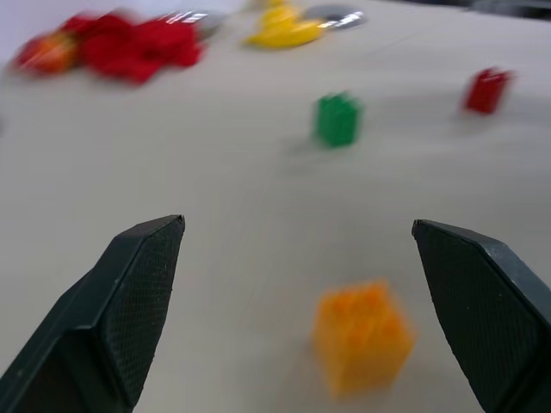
The camera is separated from the surface at column 325, row 396 by 0.14 meters.
The camera is separated from the surface at column 367, row 326 by 0.14 meters.
The camera is separated from the surface at column 491, row 95 by 0.37 meters.
The camera is separated from the surface at column 496, row 317 by 0.07 meters.
